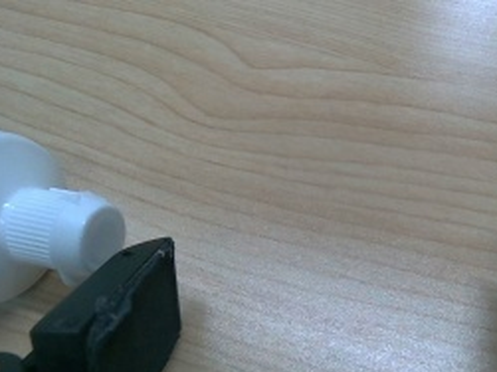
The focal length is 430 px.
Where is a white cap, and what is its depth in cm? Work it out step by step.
Pixel: (62, 224)
Endpoints: (7, 203), (111, 253)
Apparent size = sqrt((111 - 7)^2 + (253 - 203)^2) = 115 px
Actual size: about 2.3 cm
Distance from the camera = focal length * actual size / apparent size = 430 * 2.3 / 115 = 8.6 cm
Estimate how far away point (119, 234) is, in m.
0.08
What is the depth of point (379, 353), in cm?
10.1
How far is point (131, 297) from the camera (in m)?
0.07
